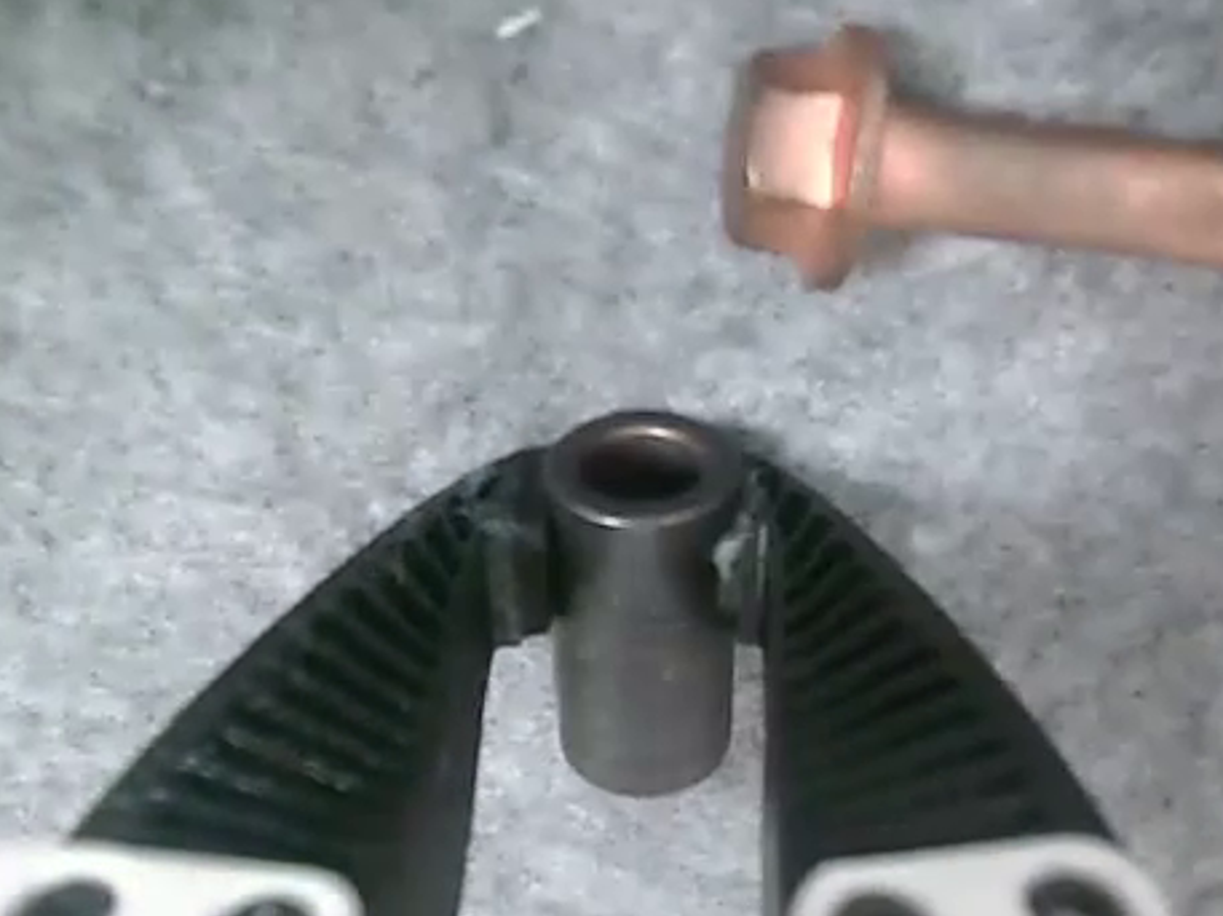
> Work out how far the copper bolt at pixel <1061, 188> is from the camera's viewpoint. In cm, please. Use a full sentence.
The depth of the copper bolt at pixel <1061, 188> is 9.5 centimetres.
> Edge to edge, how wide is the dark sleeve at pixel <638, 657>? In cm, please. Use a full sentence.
The dark sleeve at pixel <638, 657> is approximately 1.8 centimetres in width.
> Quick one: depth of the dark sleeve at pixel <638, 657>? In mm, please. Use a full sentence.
From where the picture was taken, the dark sleeve at pixel <638, 657> is about 113 millimetres away.
